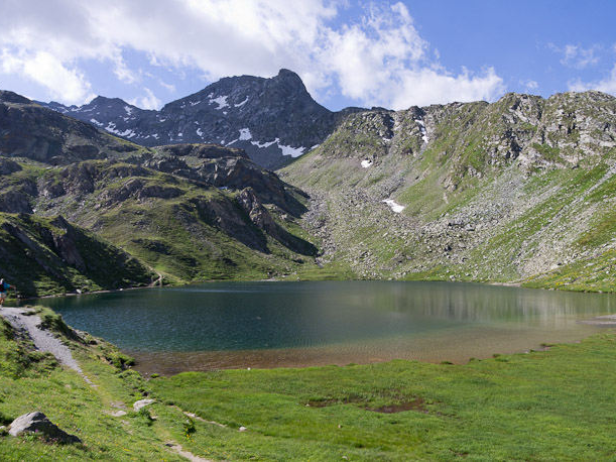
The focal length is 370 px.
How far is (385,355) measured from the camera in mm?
54762

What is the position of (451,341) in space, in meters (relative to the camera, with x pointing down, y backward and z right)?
(18.93, -62.87, 24.35)

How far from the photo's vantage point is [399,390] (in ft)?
120

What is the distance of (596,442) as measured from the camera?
921 inches

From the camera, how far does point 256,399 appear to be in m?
33.3

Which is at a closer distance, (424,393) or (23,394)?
(23,394)

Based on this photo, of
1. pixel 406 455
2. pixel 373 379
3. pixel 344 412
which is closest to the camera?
pixel 406 455

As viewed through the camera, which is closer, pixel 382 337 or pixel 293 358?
pixel 293 358

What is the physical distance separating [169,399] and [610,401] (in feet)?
124

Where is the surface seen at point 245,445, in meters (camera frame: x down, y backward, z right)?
(13.39, -23.11, -3.88)

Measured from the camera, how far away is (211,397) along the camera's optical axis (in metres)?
34.2

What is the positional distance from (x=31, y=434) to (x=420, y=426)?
945 inches

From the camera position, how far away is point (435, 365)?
4598cm

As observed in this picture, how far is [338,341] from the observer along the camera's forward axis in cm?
6307

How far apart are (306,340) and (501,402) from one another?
36.3 m

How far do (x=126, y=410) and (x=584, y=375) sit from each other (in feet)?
146

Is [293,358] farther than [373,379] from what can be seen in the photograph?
Yes

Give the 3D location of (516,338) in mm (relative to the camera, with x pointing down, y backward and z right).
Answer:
(18832, -64209, 36289)

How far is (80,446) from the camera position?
1576 cm

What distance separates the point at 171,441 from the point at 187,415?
6674 mm

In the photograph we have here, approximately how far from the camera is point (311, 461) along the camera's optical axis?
67.9ft

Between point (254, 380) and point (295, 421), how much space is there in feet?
43.3

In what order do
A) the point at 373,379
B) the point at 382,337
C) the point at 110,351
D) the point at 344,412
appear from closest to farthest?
1. the point at 344,412
2. the point at 373,379
3. the point at 110,351
4. the point at 382,337
